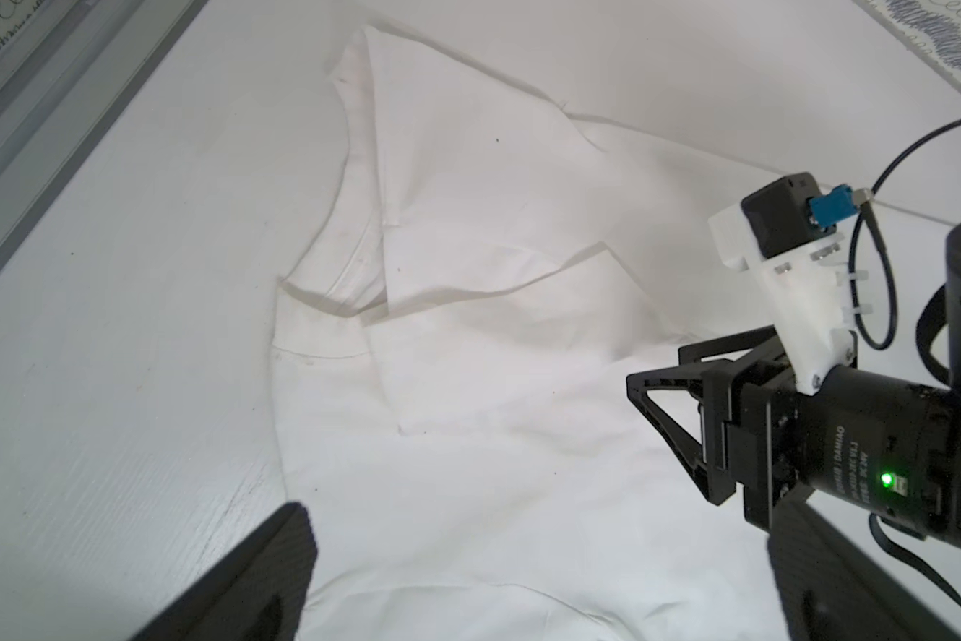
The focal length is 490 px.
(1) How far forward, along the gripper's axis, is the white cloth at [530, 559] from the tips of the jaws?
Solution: Around 13.8 centimeters forward.
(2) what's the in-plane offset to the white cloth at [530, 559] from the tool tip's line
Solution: Slide 0.8 centimeters left and 22.6 centimeters down.
